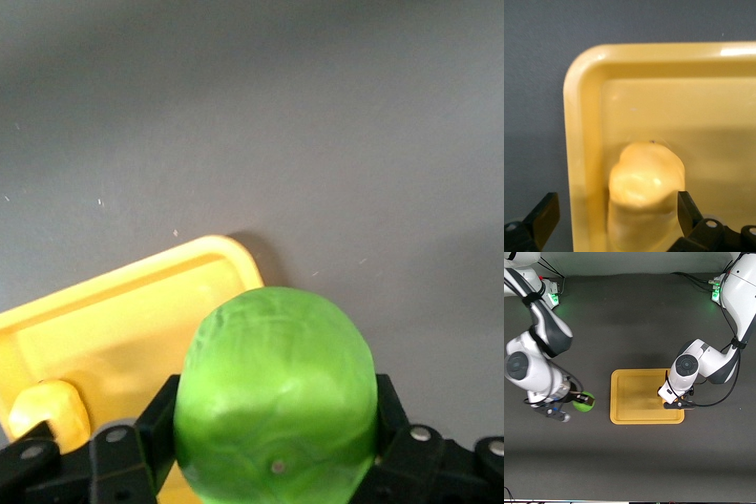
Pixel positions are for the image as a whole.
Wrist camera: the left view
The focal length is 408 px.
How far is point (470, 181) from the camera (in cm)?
31.3
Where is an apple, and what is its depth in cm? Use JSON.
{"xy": [274, 389], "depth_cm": 11.3}
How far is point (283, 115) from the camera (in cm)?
32.9
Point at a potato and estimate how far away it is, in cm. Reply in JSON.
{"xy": [49, 409], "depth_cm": 39.3}
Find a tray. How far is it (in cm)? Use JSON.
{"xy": [116, 315], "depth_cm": 40.4}
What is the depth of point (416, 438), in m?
0.109
